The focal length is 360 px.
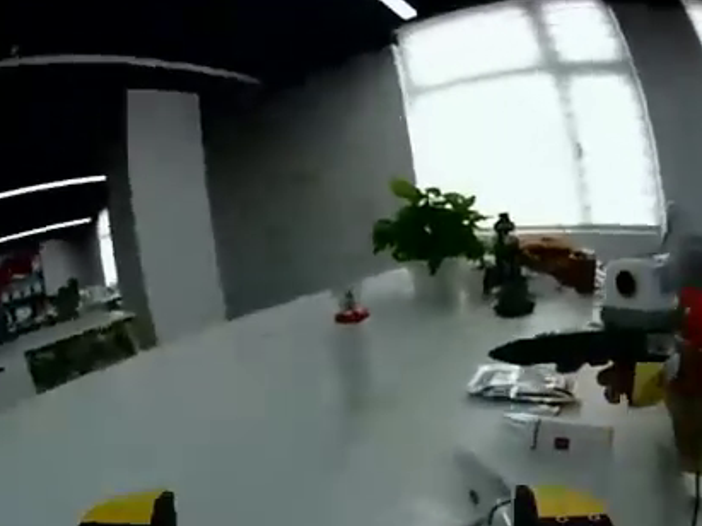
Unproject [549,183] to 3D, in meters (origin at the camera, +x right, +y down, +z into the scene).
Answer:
(1.264, -0.560, 2.051)

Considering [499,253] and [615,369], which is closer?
[615,369]

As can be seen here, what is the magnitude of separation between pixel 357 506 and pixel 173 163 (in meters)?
3.036

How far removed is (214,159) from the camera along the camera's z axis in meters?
3.894

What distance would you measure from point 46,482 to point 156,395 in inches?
11.96

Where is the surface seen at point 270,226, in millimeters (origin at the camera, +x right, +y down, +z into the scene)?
(-783, -374, 3502)

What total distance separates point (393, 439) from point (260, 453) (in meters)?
0.158

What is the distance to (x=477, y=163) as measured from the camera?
7.540 ft

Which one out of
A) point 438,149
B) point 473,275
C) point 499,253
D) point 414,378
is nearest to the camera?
point 414,378

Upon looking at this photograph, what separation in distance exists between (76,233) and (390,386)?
213.09 inches

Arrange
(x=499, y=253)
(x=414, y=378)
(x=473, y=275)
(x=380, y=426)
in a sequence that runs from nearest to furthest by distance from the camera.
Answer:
(x=380, y=426), (x=414, y=378), (x=499, y=253), (x=473, y=275)

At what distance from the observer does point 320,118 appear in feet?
9.739

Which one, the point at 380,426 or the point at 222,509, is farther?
the point at 380,426

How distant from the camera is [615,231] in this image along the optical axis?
1832 millimetres

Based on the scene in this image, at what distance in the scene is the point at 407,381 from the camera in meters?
0.531

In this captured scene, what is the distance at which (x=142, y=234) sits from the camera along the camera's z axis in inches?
96.30

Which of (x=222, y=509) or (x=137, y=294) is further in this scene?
(x=137, y=294)

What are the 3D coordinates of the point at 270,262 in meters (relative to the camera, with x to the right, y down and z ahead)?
(-0.801, -0.019, 3.573)

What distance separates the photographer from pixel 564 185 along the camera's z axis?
1996 millimetres

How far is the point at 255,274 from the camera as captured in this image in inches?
147.08

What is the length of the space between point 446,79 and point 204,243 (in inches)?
90.94

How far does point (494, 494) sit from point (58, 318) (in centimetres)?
471.9

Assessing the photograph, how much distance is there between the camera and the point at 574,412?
13.87 inches
